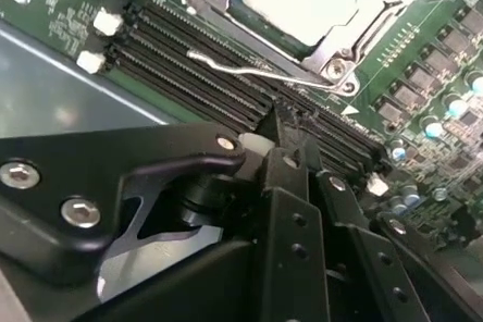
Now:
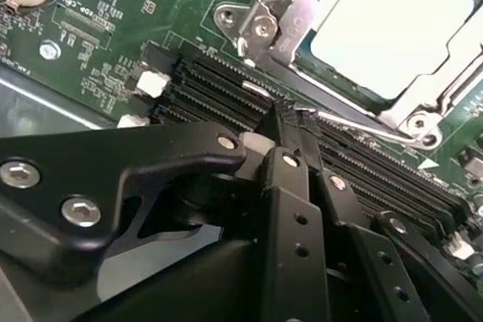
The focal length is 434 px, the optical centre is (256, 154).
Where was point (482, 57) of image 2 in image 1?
[386, 12]
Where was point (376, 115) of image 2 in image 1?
[301, 62]
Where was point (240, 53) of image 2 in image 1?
[183, 2]
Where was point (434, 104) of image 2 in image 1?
[350, 54]
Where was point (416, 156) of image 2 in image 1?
[338, 102]
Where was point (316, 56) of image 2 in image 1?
[247, 5]
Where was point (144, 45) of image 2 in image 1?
out of view
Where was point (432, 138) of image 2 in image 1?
[351, 86]
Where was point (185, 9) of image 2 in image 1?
out of view
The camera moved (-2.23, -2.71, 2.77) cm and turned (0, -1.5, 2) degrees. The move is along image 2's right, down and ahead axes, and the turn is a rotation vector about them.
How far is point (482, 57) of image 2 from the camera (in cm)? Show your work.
In image 1: (386, 12)
Lens distortion: small
Corrected for the turn = (386, 12) rotated by (0, 1.5, -2) degrees = (393, 6)
Shift in x = 393 - 482 = -89 px
Pixels from centre = 393 - 256 = 137 px
Depth = (focal length * move right - pixels from centre * move ahead) / shift = (434 * (-2.23) - 137 * 2.77) / (-89) = (-967.82 - 379.49) / (-89) = -1347.31 / (-89) = 15.1 cm
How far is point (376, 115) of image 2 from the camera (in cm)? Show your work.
In image 1: (301, 62)
Lens distortion: small
Corrected for the turn = (301, 62) rotated by (0, 1.5, -2) degrees = (309, 60)
Shift in x = 309 - 376 = -67 px
Pixels from centre = 309 - 256 = 53 px
Depth = (focal length * move right - pixels from centre * move ahead) / shift = (434 * (-2.23) - 53 * 2.77) / (-67) = (-967.82 - 146.81) / (-67) = -1114.63 / (-67) = 16.6 cm
